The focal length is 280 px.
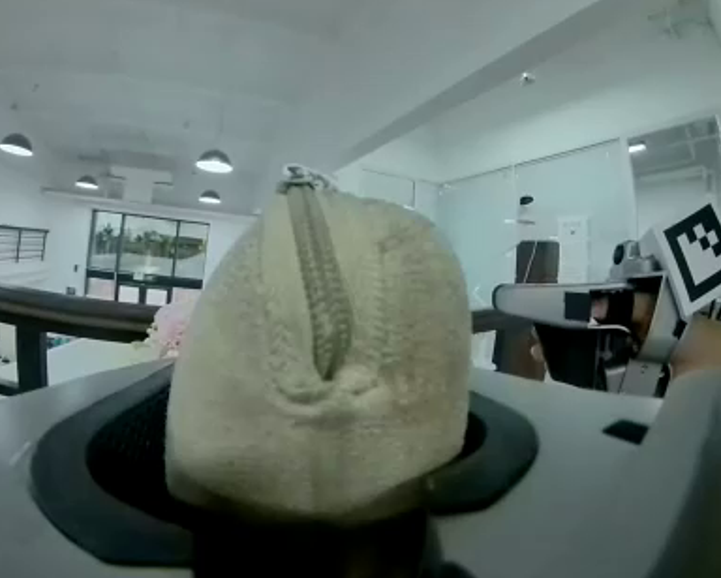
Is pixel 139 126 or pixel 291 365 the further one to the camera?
pixel 139 126

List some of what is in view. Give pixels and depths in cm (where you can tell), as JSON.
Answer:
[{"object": "glasses case", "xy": [316, 359]}, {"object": "zipper", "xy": [329, 293], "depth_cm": 7.0}]

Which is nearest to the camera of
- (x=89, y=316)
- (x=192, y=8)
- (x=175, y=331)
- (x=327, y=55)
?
(x=175, y=331)

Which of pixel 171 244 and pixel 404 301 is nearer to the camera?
pixel 404 301

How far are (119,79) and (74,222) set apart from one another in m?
3.690

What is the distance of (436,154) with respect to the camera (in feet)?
12.395

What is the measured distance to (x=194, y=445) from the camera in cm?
6.7

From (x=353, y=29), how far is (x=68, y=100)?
4140mm

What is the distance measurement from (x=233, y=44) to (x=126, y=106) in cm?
206.9

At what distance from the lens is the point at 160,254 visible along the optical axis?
5.031 metres

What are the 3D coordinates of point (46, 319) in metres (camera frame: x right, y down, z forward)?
(-0.576, 0.102, 0.347)

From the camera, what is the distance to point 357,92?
2178 mm

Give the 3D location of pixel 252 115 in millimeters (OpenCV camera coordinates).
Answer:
(-1509, -2533, 3432)

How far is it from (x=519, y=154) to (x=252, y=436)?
3.754m

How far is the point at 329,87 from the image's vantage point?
258.9cm

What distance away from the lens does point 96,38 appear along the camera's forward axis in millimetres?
1374

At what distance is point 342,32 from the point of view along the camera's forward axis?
216.8 cm

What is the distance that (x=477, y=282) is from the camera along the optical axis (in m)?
3.608
